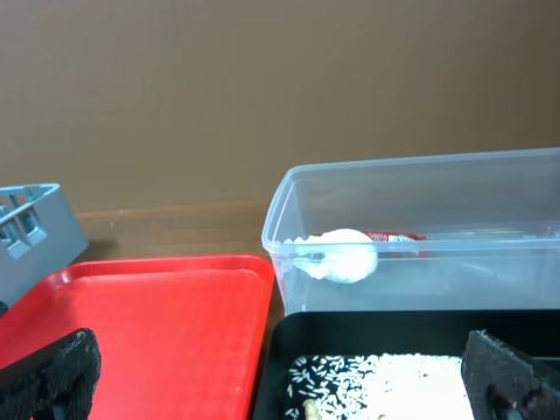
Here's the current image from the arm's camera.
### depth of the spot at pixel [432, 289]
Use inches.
11.4 inches

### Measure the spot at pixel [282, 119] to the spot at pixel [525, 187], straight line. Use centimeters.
33.6 centimeters

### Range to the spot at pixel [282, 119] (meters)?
0.584 meters

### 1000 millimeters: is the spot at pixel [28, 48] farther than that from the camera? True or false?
false

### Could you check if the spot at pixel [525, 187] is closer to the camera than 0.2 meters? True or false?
false

